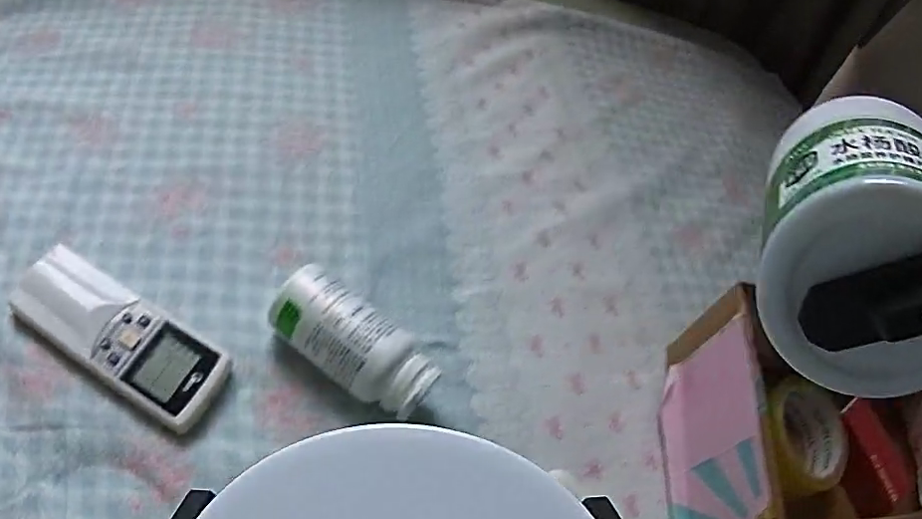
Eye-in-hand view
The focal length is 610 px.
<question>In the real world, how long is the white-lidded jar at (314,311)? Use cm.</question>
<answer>roughly 10.5 cm</answer>
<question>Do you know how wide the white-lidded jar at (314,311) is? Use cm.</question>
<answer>roughly 4.8 cm</answer>
